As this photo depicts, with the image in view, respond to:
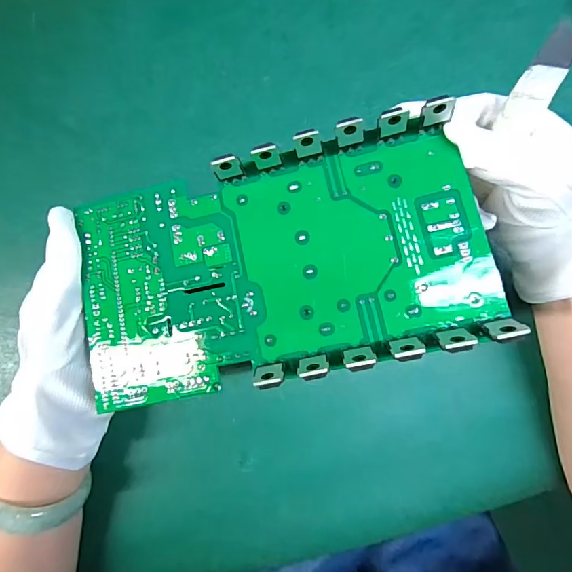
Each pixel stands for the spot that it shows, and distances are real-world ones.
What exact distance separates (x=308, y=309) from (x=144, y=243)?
0.346 ft

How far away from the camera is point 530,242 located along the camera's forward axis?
0.884ft

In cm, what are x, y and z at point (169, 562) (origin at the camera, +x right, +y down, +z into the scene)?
(-8.4, 18.9, 31.7)

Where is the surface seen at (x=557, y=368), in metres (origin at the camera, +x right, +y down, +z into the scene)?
(0.179, 0.051, 0.306)

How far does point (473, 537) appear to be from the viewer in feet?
1.364

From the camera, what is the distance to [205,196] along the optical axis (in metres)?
0.249

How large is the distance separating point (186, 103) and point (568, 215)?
277 millimetres

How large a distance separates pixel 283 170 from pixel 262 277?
0.064 meters

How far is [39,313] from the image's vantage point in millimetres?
240

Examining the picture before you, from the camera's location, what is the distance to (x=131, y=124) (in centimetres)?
32.9

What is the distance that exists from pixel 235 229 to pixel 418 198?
0.343ft

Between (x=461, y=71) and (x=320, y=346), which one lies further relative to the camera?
(x=461, y=71)

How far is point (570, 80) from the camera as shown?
35.4 cm

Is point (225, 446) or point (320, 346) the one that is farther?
point (225, 446)

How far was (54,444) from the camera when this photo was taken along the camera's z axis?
0.252 metres

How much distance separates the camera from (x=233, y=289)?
245 millimetres

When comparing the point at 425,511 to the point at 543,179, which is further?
the point at 425,511

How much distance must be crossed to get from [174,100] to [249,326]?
21.0 cm

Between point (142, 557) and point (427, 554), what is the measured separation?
0.243 meters

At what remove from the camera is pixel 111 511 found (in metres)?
0.312

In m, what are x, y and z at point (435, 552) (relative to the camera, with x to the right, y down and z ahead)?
(0.126, 0.225, 0.409)
